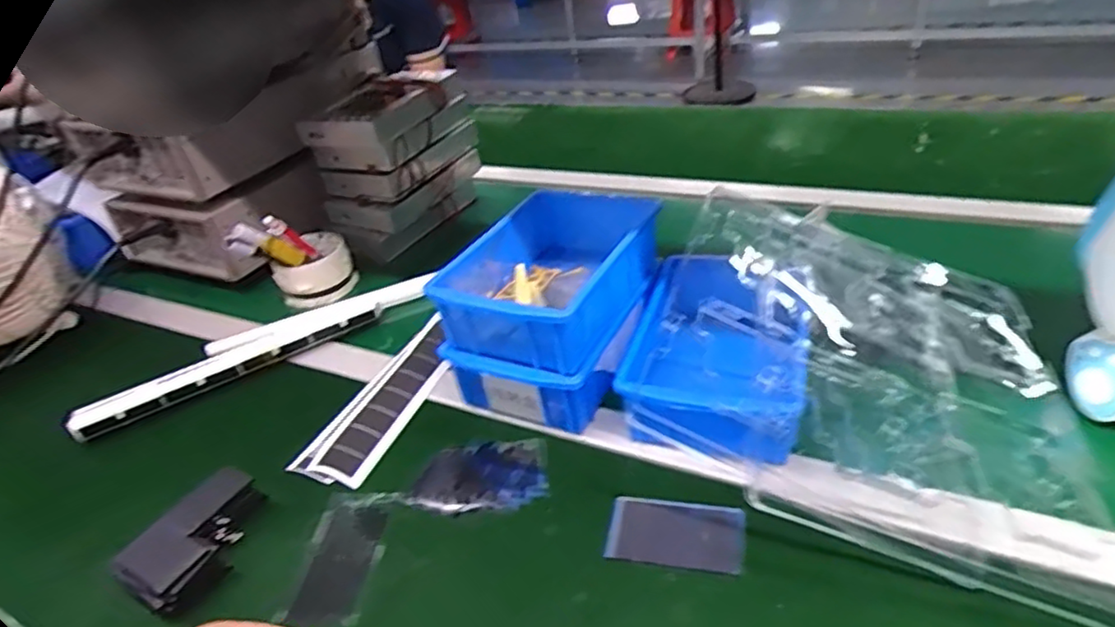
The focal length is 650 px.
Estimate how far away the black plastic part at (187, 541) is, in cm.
46.6
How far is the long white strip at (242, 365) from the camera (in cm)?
63.9
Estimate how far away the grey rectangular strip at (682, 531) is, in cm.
45.4
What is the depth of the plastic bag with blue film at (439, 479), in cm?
51.3
